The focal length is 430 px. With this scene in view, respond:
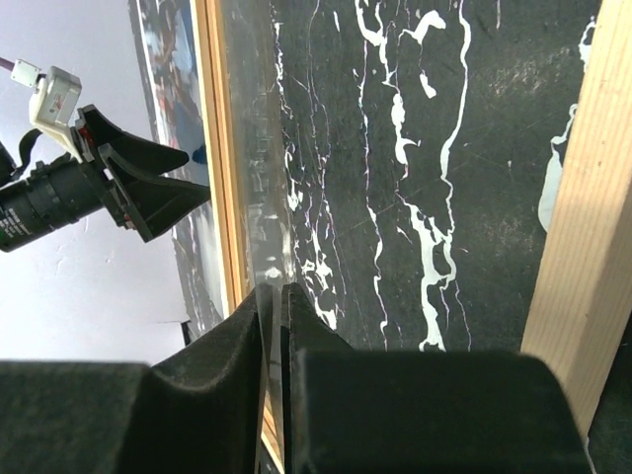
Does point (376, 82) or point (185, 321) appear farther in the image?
point (185, 321)

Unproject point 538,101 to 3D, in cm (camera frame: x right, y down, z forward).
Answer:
(6.4, -3.9, 12.6)

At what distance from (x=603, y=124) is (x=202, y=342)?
0.105m

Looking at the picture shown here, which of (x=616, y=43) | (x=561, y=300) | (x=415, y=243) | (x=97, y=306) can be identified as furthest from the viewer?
(x=97, y=306)

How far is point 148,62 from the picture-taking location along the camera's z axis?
622mm

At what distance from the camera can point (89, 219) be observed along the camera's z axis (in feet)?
2.556

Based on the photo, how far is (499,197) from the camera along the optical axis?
145mm

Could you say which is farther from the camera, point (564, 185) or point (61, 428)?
point (564, 185)

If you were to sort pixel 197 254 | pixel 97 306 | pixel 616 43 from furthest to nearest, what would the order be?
pixel 97 306 → pixel 197 254 → pixel 616 43

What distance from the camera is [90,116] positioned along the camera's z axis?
17.12 inches

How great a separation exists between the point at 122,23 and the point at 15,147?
0.285 metres

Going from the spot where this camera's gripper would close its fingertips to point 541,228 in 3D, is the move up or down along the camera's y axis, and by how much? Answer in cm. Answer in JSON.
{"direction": "up", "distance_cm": 2.2}

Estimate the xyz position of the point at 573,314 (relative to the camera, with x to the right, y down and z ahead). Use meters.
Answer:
(0.071, 0.021, 0.120)

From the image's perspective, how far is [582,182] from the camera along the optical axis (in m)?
0.111

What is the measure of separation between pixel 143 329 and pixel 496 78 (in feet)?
2.870

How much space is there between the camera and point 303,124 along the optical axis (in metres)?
0.254

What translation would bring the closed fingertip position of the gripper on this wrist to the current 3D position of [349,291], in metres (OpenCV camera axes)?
(0.033, 0.012, 0.099)

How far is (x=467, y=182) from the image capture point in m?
0.155

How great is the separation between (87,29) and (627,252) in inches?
33.53

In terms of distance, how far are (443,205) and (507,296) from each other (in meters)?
0.041

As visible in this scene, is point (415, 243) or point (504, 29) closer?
point (504, 29)

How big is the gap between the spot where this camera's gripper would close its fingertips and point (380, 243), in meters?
0.078

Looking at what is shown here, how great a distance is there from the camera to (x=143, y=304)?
0.856 m

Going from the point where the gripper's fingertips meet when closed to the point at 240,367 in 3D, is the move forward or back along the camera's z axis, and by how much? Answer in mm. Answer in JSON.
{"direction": "back", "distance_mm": 70}

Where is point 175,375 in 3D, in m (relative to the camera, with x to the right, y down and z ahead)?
(-0.024, 0.024, 0.071)

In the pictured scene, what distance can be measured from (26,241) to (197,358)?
0.408 metres

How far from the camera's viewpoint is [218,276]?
1.689 ft
